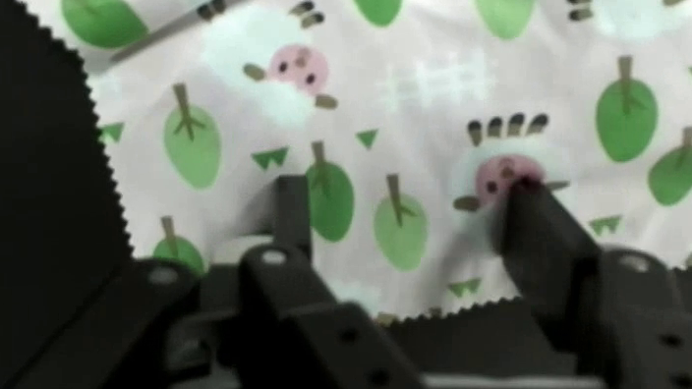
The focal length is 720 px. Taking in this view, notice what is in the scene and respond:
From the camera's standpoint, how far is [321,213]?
173mm

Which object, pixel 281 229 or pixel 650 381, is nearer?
pixel 650 381

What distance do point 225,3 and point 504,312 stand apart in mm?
104

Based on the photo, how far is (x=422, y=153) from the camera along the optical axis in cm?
16.9

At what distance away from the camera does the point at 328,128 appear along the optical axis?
0.542ft

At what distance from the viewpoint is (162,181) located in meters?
0.166

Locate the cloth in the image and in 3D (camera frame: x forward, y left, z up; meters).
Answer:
(436, 31), at (0.159, -0.020, 0.036)

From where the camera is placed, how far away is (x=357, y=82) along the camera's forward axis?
162mm

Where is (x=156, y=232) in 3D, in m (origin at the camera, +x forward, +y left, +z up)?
(0.171, 0.046, -0.009)

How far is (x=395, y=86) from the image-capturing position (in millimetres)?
163

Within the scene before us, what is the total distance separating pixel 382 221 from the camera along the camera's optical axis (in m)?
0.175

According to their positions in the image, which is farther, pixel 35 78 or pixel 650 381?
pixel 35 78

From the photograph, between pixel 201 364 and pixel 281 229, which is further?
pixel 281 229

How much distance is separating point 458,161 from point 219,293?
0.072 m

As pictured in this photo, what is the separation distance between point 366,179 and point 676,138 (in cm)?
7.1

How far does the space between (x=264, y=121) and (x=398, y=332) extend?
65 millimetres

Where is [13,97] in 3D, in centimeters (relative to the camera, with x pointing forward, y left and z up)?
(15.7, 7.6, 2.2)

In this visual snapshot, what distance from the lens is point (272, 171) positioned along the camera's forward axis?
16.8 centimetres
